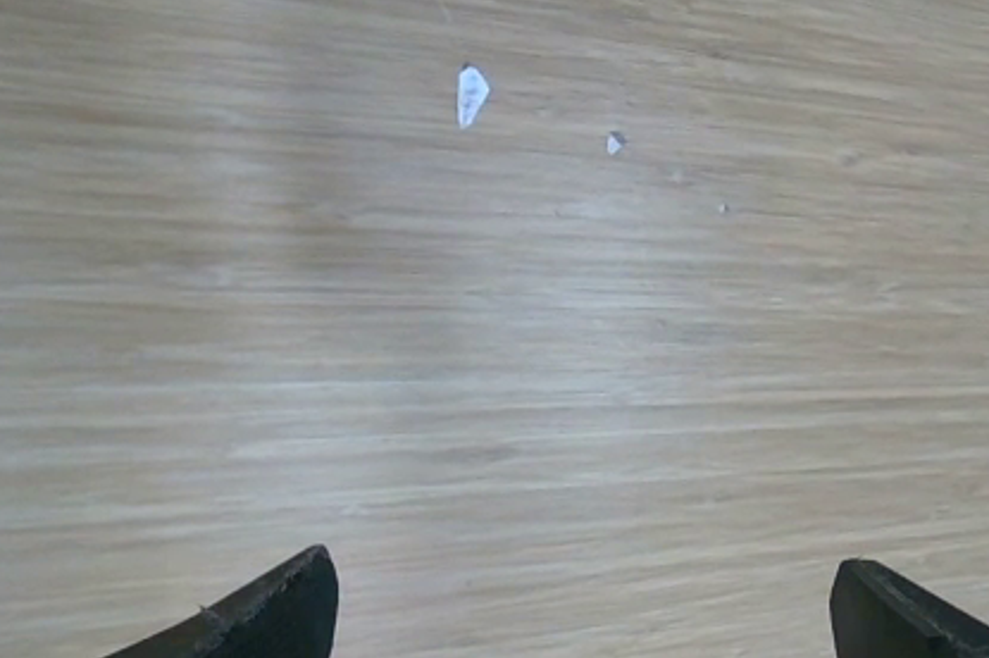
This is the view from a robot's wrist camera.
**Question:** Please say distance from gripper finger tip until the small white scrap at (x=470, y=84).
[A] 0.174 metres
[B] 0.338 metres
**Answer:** [A]

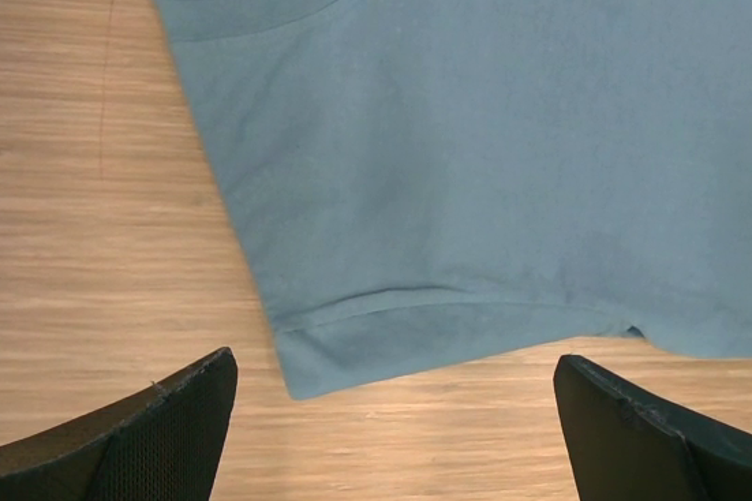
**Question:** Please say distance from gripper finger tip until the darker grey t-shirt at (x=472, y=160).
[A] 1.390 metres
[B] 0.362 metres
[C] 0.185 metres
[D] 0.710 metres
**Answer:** [C]

